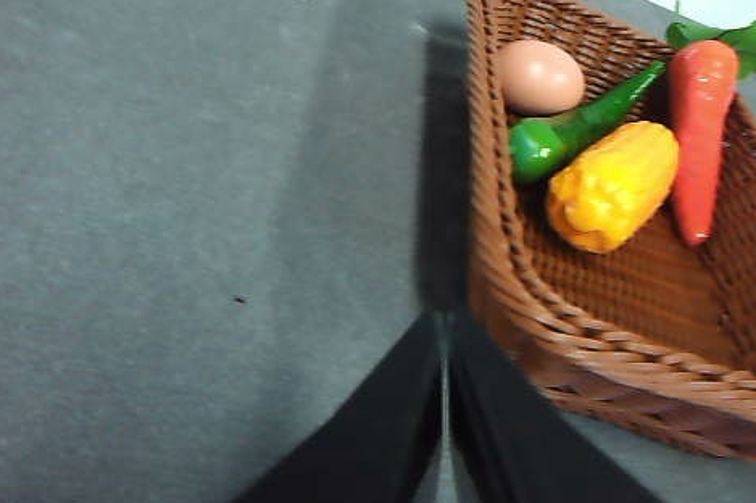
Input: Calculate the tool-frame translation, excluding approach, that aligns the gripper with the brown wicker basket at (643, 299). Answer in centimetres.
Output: Go 9.5 cm to the right and 12.0 cm down.
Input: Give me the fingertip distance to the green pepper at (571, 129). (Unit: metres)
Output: It measures 0.274 m.
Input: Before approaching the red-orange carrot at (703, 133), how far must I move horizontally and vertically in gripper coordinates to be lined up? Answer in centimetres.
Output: To center the red-orange carrot at (703, 133) on the tool axis, the gripper moves 15.0 cm to the right and 6.9 cm down.
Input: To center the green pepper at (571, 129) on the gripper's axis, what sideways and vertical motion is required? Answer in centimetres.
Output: The alignment correction needed for the green pepper at (571, 129) in the gripper's own frame is 6.5 cm to the right and 5.3 cm down.
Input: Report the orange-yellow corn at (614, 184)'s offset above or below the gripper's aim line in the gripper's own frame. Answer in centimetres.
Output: The gripper's vertical error to the orange-yellow corn at (614, 184), expressed in its own frame, is 5.7 cm down.
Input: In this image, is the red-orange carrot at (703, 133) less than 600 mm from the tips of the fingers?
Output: Yes.
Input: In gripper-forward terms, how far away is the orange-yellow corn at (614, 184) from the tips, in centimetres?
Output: About 19.7 cm along the axis.
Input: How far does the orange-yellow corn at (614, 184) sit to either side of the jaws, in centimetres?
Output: It comes to 7.5 cm to the right.
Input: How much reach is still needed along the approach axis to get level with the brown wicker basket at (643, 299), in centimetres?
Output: Around 20.2 cm forward.
